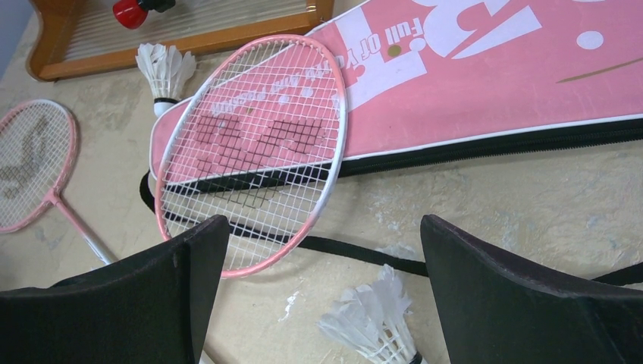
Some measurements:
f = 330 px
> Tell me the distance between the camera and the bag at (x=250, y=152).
Its depth is about 305 mm.
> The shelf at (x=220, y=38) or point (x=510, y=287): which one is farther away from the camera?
It would be the shelf at (x=220, y=38).
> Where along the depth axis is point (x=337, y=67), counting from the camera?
Somewhere near 293 mm.
